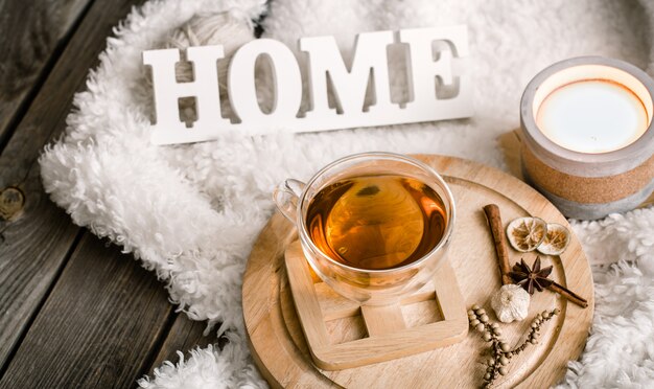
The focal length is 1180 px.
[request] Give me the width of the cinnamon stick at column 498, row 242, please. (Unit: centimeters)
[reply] 0.8 centimeters
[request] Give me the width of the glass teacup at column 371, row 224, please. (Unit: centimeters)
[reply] 10.9 centimeters
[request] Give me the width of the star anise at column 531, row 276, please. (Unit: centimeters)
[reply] 2.8 centimeters
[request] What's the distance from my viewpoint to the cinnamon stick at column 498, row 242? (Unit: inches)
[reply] 29.6 inches
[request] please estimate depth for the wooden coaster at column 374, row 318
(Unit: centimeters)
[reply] 71.9 centimeters
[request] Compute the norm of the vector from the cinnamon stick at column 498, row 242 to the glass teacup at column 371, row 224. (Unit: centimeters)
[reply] 8.6 centimeters
